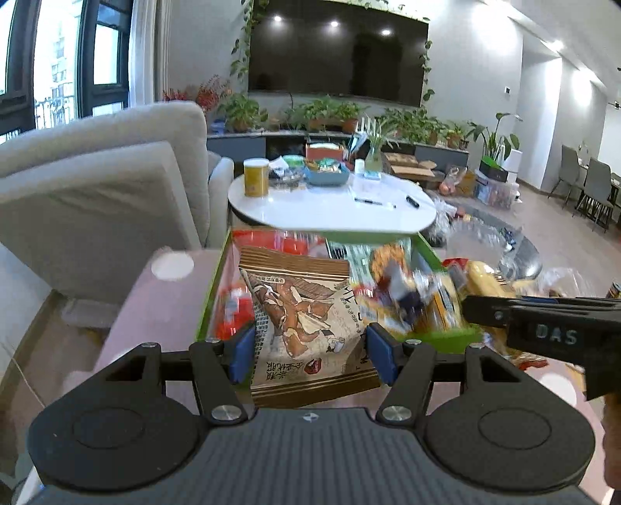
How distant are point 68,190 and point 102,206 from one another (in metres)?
0.076

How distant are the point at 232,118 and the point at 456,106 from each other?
2.184 metres

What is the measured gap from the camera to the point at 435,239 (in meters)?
0.902

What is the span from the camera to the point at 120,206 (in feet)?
1.417

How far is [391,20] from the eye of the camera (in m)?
1.863

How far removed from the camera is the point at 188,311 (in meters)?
0.341

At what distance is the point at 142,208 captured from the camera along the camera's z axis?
45.0 cm

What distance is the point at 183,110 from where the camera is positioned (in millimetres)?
478

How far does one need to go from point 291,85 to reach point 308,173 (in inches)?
62.10

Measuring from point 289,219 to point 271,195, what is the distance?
206mm

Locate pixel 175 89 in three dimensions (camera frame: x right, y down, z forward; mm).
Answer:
(-1148, -1446, 1966)

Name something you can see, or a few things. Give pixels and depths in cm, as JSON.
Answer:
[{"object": "green tray", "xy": [212, 295], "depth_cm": 27.8}, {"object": "white oval table", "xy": [330, 210], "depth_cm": 89.1}, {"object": "brown-and-cream snack bag", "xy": [307, 323], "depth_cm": 13.8}]

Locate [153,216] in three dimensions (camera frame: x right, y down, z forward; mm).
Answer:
(-289, -80, 476)

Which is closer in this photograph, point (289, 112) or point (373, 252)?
point (373, 252)

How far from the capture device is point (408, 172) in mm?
2153

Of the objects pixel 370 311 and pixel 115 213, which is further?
pixel 115 213

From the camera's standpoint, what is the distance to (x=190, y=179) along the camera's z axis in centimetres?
55.6
